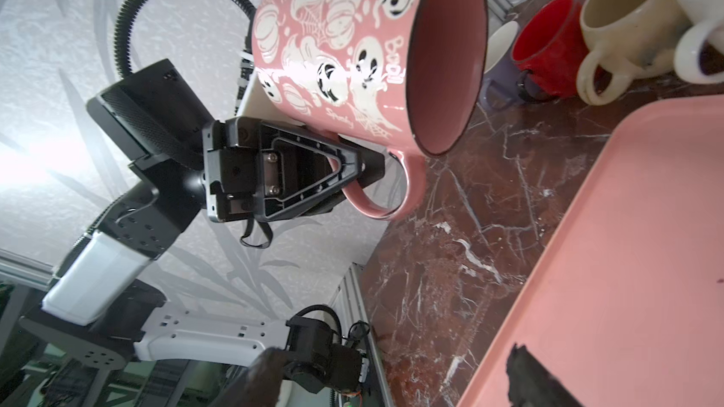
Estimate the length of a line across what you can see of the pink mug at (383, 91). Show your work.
Physical size ≈ 12.7 cm
Endpoints: (278, 108), (481, 76)
Size in the image = sqrt((481 - 278)^2 + (108 - 76)^2) = 206 px
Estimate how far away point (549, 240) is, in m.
0.319
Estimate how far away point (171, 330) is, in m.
0.391
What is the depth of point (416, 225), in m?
0.594
